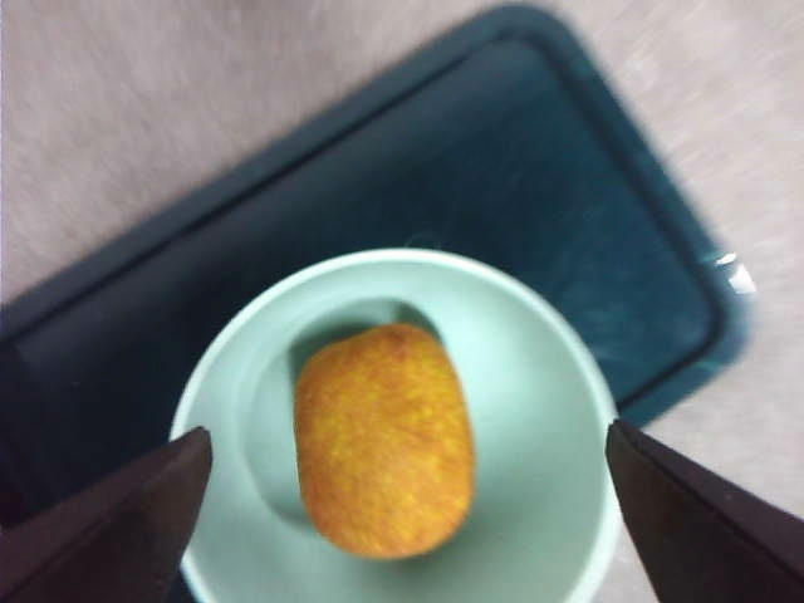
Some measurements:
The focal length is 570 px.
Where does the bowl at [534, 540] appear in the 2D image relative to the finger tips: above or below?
below
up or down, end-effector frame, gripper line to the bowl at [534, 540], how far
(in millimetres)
down: 59
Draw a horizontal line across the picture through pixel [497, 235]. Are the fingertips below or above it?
below
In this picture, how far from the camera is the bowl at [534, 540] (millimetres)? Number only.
175
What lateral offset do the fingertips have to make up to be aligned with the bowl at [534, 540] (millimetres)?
right: 37
